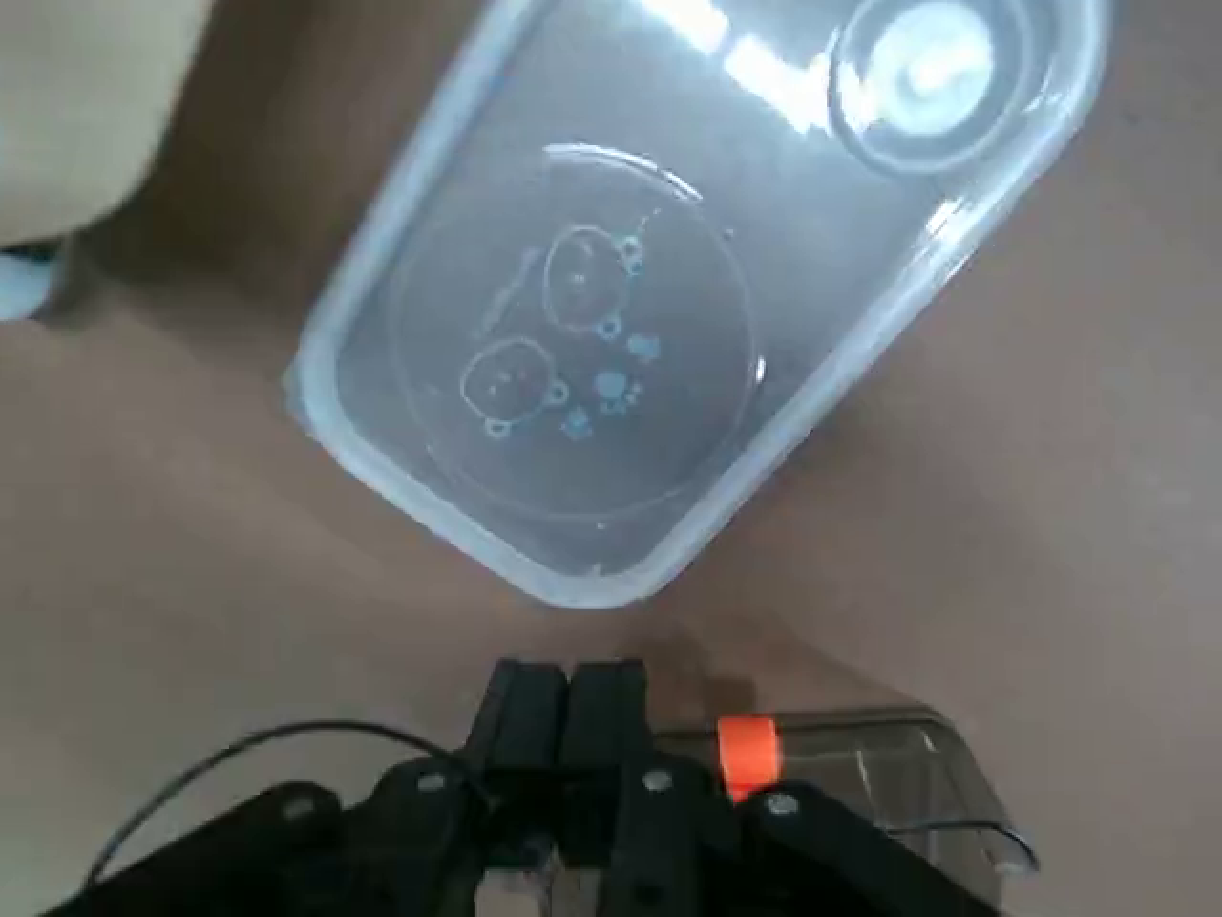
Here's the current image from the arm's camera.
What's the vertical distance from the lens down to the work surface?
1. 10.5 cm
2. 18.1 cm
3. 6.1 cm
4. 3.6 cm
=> 2
